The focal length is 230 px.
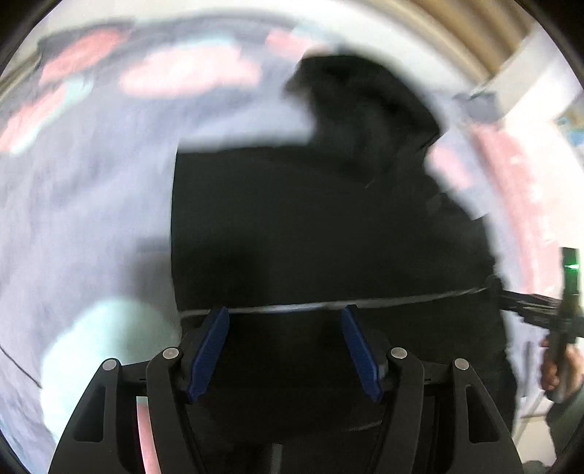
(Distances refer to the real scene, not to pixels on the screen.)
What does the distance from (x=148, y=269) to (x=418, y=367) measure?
0.174m

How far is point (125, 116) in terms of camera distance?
0.176 meters

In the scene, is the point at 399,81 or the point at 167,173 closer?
the point at 167,173

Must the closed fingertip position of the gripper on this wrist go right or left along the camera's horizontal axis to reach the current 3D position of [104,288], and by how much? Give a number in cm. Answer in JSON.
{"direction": "left", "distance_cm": 13.7}

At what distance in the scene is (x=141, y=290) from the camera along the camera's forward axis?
14.0 cm

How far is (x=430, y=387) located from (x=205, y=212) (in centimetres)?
17.1

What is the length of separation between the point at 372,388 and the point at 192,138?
0.813ft

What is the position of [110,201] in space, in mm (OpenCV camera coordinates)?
(-155, -42, 150)

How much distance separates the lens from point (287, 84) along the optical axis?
299mm

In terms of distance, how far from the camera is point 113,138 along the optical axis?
0.538ft

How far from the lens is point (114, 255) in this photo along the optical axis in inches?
5.46

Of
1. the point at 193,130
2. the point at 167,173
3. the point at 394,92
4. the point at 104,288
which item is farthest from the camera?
the point at 394,92

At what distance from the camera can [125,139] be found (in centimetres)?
16.9

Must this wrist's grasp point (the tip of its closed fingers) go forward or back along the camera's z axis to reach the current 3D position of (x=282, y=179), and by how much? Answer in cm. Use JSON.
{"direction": "forward", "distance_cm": 5.8}

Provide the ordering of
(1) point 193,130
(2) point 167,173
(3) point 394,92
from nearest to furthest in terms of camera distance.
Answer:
(2) point 167,173, (1) point 193,130, (3) point 394,92

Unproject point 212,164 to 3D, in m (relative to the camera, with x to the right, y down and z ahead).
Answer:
(-0.066, -0.074, 0.181)

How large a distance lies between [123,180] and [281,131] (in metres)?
0.184

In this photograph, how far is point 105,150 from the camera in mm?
157

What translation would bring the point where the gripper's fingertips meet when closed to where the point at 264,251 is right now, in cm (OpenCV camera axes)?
(-1.7, -3.3, 3.1)

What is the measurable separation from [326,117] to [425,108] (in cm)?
21.1

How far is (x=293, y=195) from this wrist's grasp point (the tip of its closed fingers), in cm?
9.7

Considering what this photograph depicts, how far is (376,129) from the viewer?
0.271 m

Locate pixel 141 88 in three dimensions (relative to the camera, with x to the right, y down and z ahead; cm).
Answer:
(-19.6, -21.7, 19.6)

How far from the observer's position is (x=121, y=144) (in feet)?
0.546

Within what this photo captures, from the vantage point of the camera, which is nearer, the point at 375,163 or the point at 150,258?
the point at 150,258

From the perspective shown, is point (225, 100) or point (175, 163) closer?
point (175, 163)

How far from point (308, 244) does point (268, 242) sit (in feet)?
0.103
